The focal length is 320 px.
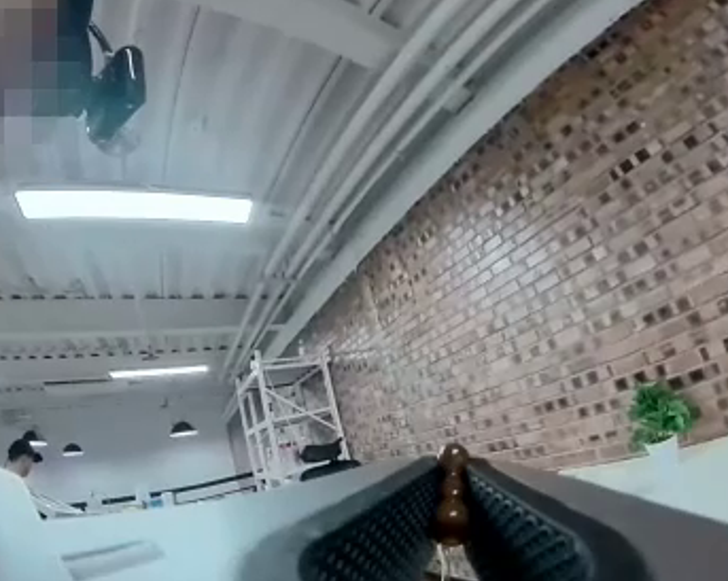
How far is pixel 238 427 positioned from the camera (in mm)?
4238

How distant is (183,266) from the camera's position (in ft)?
10.227

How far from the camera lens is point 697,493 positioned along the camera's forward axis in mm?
415

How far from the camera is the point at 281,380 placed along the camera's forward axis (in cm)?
347.0

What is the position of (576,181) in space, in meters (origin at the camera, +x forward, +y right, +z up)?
(1.045, 0.808, 0.451)

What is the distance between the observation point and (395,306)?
6.770ft

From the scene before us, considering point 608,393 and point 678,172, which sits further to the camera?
point 608,393

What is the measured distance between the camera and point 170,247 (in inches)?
102.03

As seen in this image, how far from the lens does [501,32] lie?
3.584 ft

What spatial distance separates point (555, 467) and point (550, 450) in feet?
0.263

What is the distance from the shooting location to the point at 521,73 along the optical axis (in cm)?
125.8

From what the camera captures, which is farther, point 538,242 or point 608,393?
point 538,242

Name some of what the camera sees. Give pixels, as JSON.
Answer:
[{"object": "spoon", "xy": [448, 505]}]

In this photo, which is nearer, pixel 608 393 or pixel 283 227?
pixel 608 393

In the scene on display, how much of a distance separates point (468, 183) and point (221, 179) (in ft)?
5.596

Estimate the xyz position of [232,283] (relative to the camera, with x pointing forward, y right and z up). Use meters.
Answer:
(3.642, -1.470, 0.087)

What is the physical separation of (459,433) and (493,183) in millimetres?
1308

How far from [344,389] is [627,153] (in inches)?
98.55
